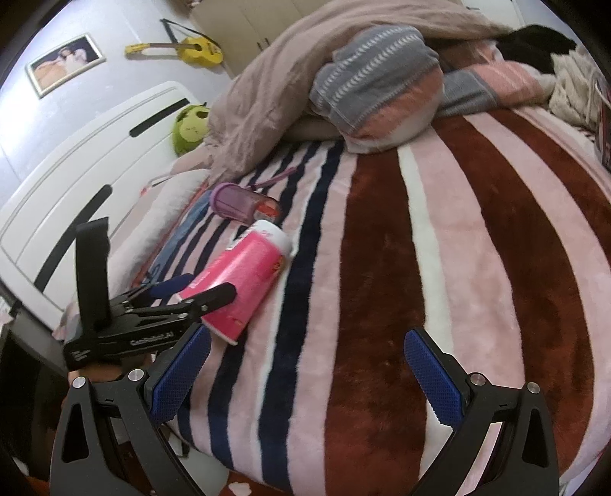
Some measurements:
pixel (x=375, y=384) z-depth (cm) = 15
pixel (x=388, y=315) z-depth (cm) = 17
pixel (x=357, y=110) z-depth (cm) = 32
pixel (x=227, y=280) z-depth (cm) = 21
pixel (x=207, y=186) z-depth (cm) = 68
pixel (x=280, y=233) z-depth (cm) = 25
